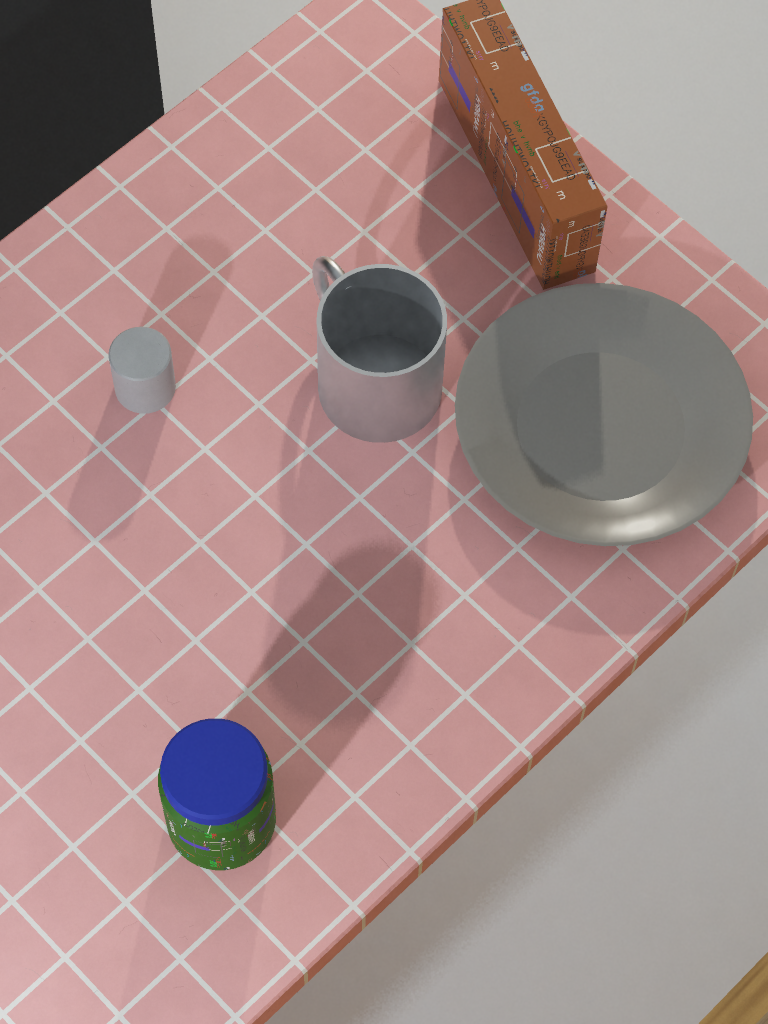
For the jar seen at (217, 794) and the box seen at (521, 141), whose distance to the camera is larger? Return JSON.
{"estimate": "box"}
What's the z-distance of the mug seen at (378, 339) from the camera in cm? Return JSON.
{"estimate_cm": 158}
Checking: how far is point (418, 350) from my camera right now in cm? Return JSON.
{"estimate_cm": 158}
Guess how far the plate seen at (604, 414) is from the lens. (in cm) Return JSON.
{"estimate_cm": 156}
Depth difference? point (510, 130) vs. point (233, 745). (in cm) Return JSON.
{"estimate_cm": 21}
Please report the distance between the lens and point (630, 421). (in cm) Return JSON.
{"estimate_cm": 156}
distance from camera to point (521, 323) in cm? Return JSON.
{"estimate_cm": 157}
Estimate how far the plate seen at (604, 414) lies from the box seen at (521, 141) in the physical scene. (in cm) Return JSON.
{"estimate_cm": 19}
